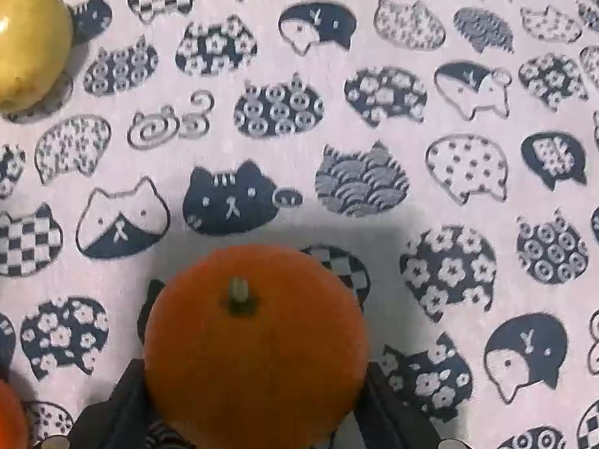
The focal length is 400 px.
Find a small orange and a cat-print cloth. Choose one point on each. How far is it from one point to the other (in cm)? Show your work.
Small orange: at (257, 336), depth ≈ 8.9 cm
Cat-print cloth: at (430, 117), depth ≈ 16.7 cm
Difference across the image ≈ 12.0 cm
Depth difference = 16.7 − 8.9 = 7.8 cm
Distance = √(difference across the image² + depth difference²) = √(12.0² + 7.8²) = 14.3 cm
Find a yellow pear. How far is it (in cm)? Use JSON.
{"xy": [15, 40], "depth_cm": 13.8}
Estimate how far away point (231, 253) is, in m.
0.109
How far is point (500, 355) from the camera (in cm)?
13.4
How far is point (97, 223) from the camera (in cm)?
16.5
